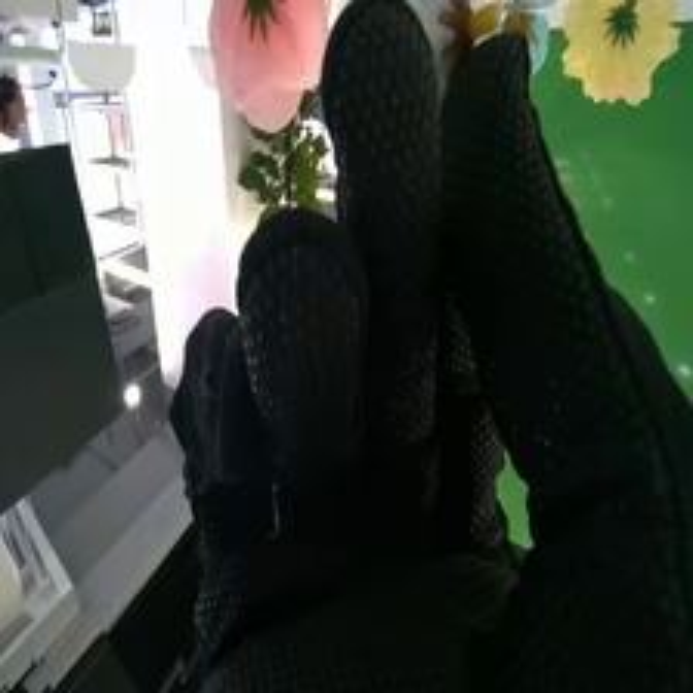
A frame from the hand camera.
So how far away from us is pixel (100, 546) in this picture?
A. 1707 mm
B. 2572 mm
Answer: B
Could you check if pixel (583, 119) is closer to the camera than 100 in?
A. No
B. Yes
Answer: B
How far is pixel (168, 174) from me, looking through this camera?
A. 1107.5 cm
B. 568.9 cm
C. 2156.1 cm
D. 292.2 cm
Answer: D
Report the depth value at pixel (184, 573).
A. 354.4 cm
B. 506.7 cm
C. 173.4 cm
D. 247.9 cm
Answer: D
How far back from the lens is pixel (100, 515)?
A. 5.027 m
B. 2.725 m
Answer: B
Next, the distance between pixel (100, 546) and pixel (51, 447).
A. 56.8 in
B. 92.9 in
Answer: B
